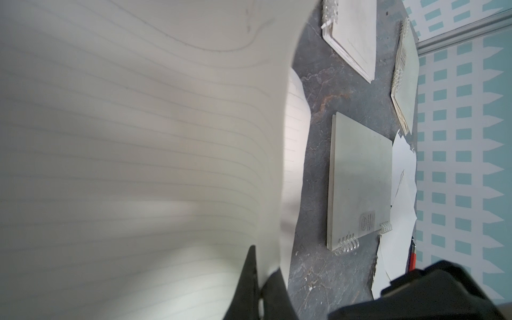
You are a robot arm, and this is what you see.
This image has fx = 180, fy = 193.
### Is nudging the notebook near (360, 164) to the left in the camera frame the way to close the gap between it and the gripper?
Yes

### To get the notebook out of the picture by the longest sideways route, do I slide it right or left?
Left

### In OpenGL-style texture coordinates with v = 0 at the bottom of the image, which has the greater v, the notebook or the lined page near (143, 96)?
The lined page

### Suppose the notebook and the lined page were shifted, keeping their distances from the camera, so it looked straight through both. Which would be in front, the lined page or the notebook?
The lined page

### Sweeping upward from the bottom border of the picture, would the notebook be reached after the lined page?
No

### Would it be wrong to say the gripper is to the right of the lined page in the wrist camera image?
No

